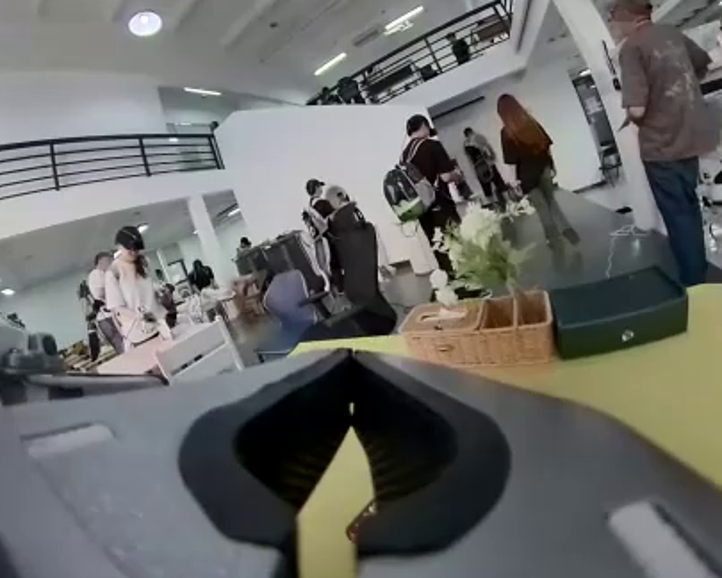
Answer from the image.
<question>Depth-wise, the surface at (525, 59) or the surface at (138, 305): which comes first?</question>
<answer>Looking at the surface at (525, 59) and the surface at (138, 305), what sits nearer the lens is the surface at (138, 305).</answer>
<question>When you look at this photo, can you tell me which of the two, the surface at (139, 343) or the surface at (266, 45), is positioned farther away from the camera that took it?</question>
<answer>Ranking the surface at (139, 343) and the surface at (266, 45) by depth, the farther comes out as the surface at (266, 45).</answer>
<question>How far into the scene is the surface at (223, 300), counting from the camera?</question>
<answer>In camera coordinates, the surface at (223, 300) has a depth of 4.04 metres.</answer>
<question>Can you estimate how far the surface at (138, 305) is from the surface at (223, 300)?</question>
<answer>Measured in 3D, the distance from the surface at (223, 300) to the surface at (138, 305) is 2.54 metres.</answer>
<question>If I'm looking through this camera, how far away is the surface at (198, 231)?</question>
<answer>From where the picture was taken, the surface at (198, 231) is about 4.16 metres away.</answer>
